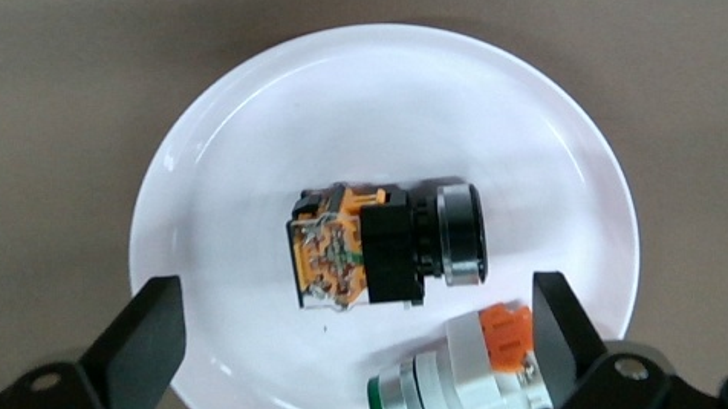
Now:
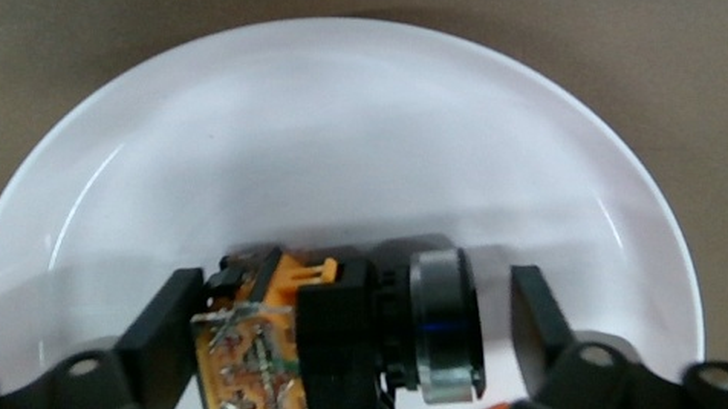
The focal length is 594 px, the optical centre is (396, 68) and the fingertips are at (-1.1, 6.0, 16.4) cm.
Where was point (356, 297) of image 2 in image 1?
[400, 212]
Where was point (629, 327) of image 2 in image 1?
[588, 242]
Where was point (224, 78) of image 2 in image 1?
[305, 66]
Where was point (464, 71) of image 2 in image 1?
[475, 61]
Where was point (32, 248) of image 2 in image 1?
[174, 180]
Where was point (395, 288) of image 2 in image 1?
[426, 208]
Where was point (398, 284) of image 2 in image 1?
[429, 205]
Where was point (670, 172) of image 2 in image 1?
[621, 136]
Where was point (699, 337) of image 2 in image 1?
[636, 248]
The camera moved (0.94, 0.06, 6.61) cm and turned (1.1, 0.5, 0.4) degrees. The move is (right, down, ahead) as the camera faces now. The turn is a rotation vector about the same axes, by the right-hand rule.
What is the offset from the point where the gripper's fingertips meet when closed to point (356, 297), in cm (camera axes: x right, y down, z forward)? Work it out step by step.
Match in image 1: (400, 212)
Lens distortion: small
Corrected for the turn = (400, 212) rotated by (-1.1, -0.5, -0.4) degrees = (396, 224)
Parallax in y = 224 - 297 = -73 px
Pixels from centre = 224 - 68 = 156 px
Depth = (focal length · move down - pixels from centre · move ahead) / parallax = (594 · 0.06 - 156 · 6.61) / (-73) = (35.64 - 1031.16) / (-73) = -995.52 / (-73) = 13.6 cm
Right of the camera = (x - centre x) · depth / focal length = (356 - 396) · 13.6 / 594 = -0.9 cm
Down from the camera = (y - centre y) · depth / focal length = (297 - 68) · 13.6 / 594 = 5.2 cm
Offset = (right, down, depth) - fingertips = (-0.9, 5.2, 13.6) - (-1.1, 6.0, 16.4) = (0.2, -0.8, -2.8) cm
Would closing now pinch that exact spot? maybe
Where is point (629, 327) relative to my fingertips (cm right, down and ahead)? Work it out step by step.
Match in image 1: (588, 242)
Lens distortion: small
Corrected for the turn = (588, 242) rotated by (-1.1, -0.5, -0.4) degrees = (585, 253)
Parallax in y = 253 - 327 = -74 px
Pixels from centre = 253 - 68 = 185 px
Depth = (focal length · move down - pixels from centre · move ahead) / parallax = (594 · 0.06 - 185 · 6.61) / (-74) = (35.64 - 1222.85) / (-74) = -1187.21 / (-74) = 16.0 cm
Right of the camera = (x - centre x) · depth / focal length = (629 - 396) · 16.0 / 594 = 6.3 cm
Down from the camera = (y - centre y) · depth / focal length = (327 - 68) · 16.0 / 594 = 7.0 cm
Offset = (right, down, depth) - fingertips = (6.3, 7.0, 16.0) - (-1.1, 6.0, 16.4) = (7.4, 1.0, -0.4) cm
Would closing now pinch that exact spot? no
